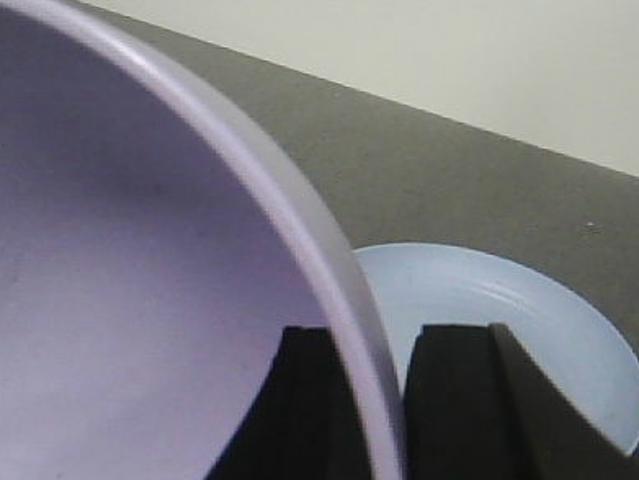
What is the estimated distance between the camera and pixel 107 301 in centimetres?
16.5

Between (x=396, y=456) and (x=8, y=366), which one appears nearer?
(x=396, y=456)

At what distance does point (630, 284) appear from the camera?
0.635 m

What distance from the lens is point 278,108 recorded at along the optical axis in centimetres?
86.5

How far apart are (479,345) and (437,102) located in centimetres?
81.8

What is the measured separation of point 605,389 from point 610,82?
0.415 meters

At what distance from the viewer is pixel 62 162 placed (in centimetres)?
14.9

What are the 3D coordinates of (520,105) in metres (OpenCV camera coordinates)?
(0.218, -0.146, 0.858)

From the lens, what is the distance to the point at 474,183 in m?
0.760

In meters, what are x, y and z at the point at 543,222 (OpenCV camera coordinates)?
(0.198, -0.015, 0.707)

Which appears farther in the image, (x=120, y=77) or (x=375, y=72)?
(x=375, y=72)

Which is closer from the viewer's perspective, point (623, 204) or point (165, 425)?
point (165, 425)

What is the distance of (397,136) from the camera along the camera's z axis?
83.9cm

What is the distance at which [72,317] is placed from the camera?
0.550 feet

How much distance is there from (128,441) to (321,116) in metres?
0.711

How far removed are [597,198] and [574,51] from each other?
16.0cm

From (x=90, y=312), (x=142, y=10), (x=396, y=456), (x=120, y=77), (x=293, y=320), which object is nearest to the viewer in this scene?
(x=396, y=456)

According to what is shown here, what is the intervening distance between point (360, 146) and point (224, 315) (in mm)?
657

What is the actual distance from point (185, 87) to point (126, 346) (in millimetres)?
83

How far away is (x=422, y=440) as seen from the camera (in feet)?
0.305

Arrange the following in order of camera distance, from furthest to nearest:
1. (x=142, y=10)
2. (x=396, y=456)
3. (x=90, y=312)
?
(x=142, y=10) > (x=90, y=312) > (x=396, y=456)

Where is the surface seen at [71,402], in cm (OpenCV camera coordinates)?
(-4.9, 3.2, 17.1)

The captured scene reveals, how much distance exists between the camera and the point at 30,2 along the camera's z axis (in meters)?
0.101
